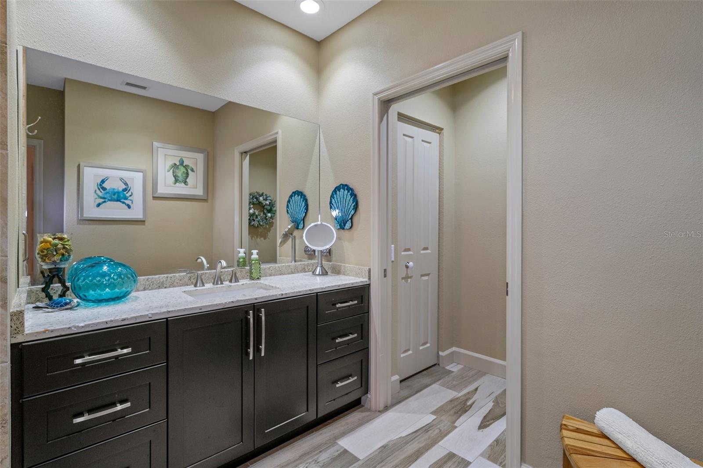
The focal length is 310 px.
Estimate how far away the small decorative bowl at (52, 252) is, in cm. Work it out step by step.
Opposite edges: (35, 250), (73, 250)
True span ≈ 16.4 cm
Span in the image = 73 − 35 = 38 px
Depth = focal length × true span ÷ span in the image = 310 × 16.4 ÷ 38 = 133.8 cm
